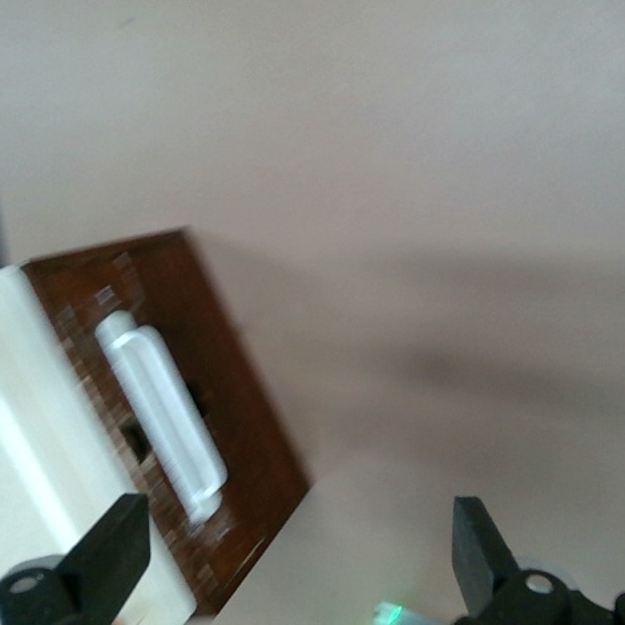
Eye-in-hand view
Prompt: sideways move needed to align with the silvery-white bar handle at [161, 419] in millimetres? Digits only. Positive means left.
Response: 146

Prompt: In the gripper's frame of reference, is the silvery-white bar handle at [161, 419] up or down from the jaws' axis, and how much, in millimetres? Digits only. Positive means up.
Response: -95

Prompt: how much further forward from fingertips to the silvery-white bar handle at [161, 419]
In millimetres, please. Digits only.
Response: 296

